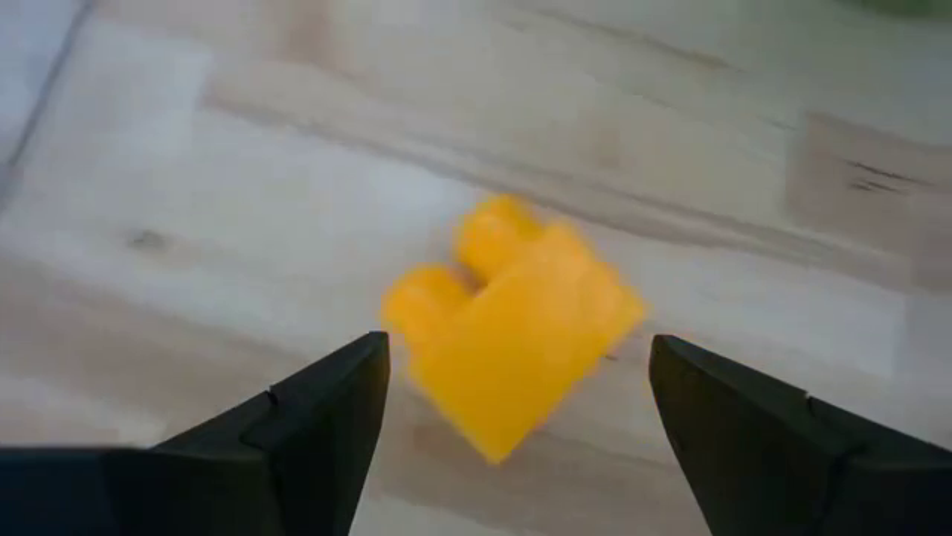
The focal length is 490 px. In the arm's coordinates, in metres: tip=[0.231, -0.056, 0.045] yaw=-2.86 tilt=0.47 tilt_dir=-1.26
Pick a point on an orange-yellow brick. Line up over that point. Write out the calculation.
Orange-yellow brick: pixel (513, 320)
Where the gripper would land: (517, 347)
Offset right in the image ≈ -0.001 m
Offset up in the image ≈ 0.007 m
Image right, in the arm's axes = (cos(yaw), sin(yaw)) = (cos(-2.86), sin(-2.86)) = (-0.961, -0.278)
Image up, in the arm's axes = (-sin(yaw), cos(yaw)) = (0.278, -0.961)
Move = offset right * image right + offset up * image up = -0.001 * (-0.961, -0.278) + 0.007 * (0.278, -0.961) = (0.003, -0.006) m
New position = tip + move = (0.231, -0.056) + (0.003, -0.006) = (0.234, -0.062) m
Length of the move = sqrt(0.003^2 + (-0.006)^2) = 0.007 m
Already lined up (within 0.02 m)? 0.007 < 0.02, so yes
